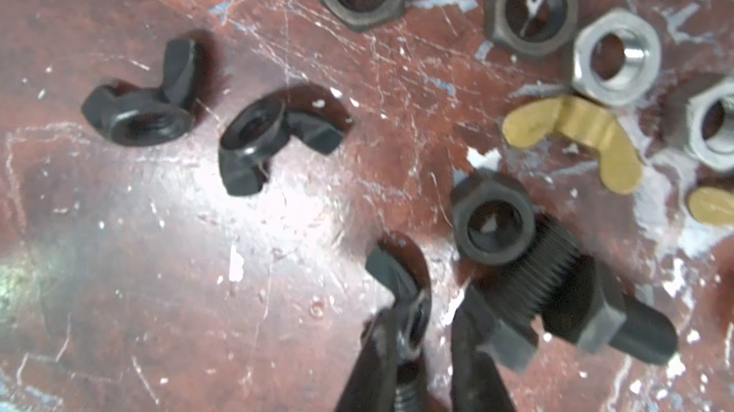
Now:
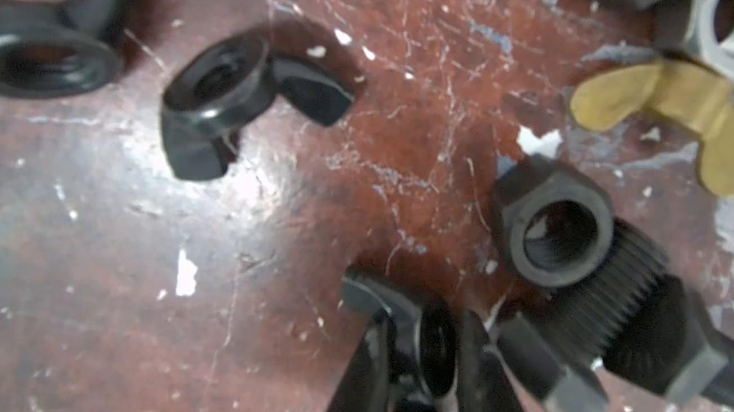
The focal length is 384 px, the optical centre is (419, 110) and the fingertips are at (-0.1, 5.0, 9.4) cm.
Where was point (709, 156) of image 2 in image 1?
[604, 164]
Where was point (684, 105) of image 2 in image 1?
[578, 127]
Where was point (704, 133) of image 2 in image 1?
[597, 147]
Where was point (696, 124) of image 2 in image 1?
[589, 141]
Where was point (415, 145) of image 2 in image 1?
[391, 165]
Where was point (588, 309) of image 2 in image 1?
[521, 282]
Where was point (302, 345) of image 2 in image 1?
[319, 318]
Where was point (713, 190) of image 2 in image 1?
[612, 189]
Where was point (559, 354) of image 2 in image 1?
[499, 315]
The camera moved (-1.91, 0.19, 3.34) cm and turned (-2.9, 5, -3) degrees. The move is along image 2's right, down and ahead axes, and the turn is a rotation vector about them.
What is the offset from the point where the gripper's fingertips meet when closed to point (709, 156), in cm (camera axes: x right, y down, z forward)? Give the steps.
Match in image 1: (604, 164)
Lens distortion: small
With the camera's turn undone = (604, 164) rotated by (2.9, -5, 3) degrees = (561, 151)
Disparity in x = 561 − 709 = -148 px
Pixels from centre = 561 − 419 = 142 px
Depth = (focal length × move right − pixels from centre × move ahead) / disparity = (384 × (-1.91) − 142 × 3.34) / (-148) = (-733.44 − 474.28) / (-148) = -1207.72 / (-148) = 8.2 cm
Right of the camera = (x − centre x) × depth / focal length = (709 − 419) × 8.2 / 384 = 6.2 cm
Down from the camera = (y − centre y) × depth / focal length = (156 − 110) × 8.2 / 384 = 1.0 cm
From the fingertips = (right, down, depth) − fingertips = (6.2, 1.0, 8.2) − (-0.1, 5.0, 9.4) = (6.3, -4.0, -1.2) cm
If I closed now, would that point be between the fingertips? no
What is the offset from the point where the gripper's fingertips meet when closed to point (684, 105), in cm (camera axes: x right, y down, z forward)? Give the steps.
Match in image 1: (578, 127)
Lens distortion: small
With the camera's turn undone = (578, 127) rotated by (2.9, -5, 3) degrees = (539, 114)
Disparity in x = 539 − 684 = -145 px
Pixels from centre = 539 − 419 = 120 px
Depth = (focal length × move right − pixels from centre × move ahead) / disparity = (384 × (-1.91) − 120 × 3.34) / (-145) = (-733.44 − 400.8) / (-145) = -1134.24 / (-145) = 7.8 cm
Right of the camera = (x − centre x) × depth / focal length = (684 − 419) × 7.8 / 384 = 5.4 cm
Down from the camera = (y − centre y) × depth / focal length = (105 − 110) × 7.8 / 384 = -0.1 cm
From the fingertips = (right, down, depth) − fingertips = (5.4, -0.1, 7.8) − (-0.1, 5.0, 9.4) = (5.5, -5.1, -1.6) cm
If I closed now, would that point be between the fingertips? no
